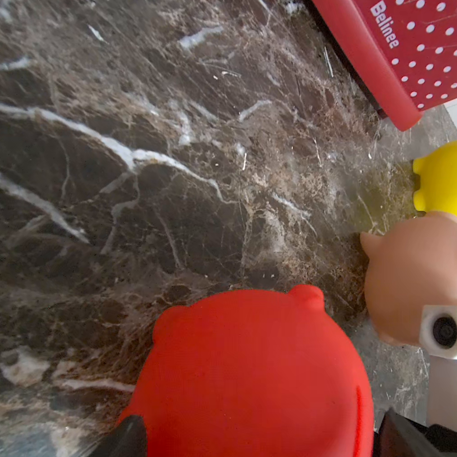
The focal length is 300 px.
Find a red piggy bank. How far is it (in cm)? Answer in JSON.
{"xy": [253, 395], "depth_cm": 10.2}
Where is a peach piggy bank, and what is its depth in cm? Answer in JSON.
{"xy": [430, 266], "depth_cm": 25.6}
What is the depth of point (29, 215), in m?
0.128
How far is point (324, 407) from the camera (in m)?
0.103
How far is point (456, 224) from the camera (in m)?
0.274
